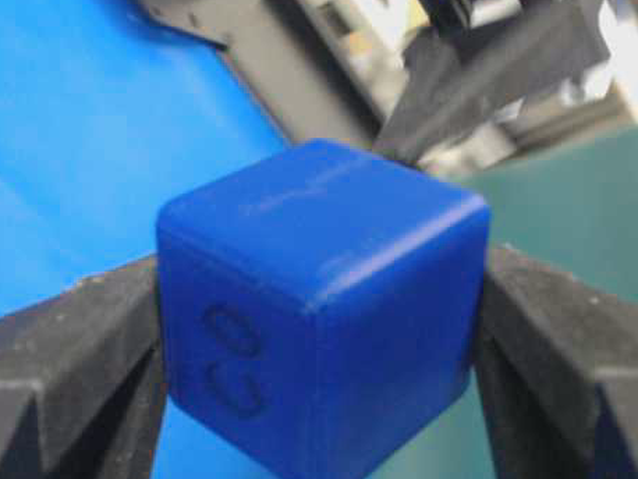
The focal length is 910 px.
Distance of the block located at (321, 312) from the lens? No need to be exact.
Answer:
12 centimeters
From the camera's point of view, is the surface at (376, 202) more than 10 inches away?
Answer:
no
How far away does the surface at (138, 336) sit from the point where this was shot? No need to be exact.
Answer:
13 centimeters
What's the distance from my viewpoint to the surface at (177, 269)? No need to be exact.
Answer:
13 centimeters
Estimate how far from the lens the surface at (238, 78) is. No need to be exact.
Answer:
69 centimeters
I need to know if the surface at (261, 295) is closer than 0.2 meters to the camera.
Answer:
yes
